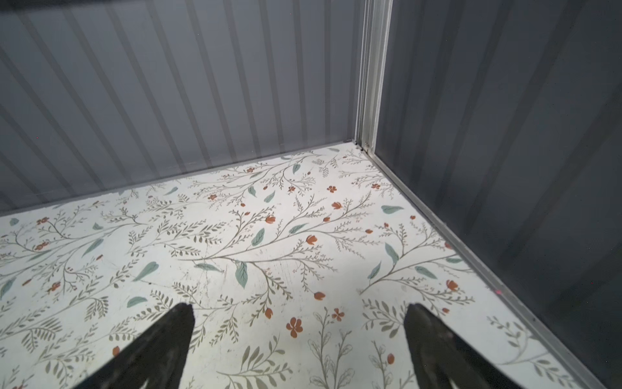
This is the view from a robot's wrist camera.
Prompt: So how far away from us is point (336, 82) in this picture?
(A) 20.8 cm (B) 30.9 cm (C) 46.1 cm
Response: (C) 46.1 cm

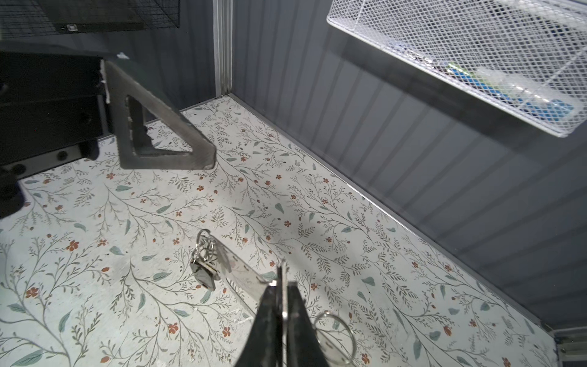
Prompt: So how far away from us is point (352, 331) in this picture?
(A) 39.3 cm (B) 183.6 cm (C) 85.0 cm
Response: (A) 39.3 cm

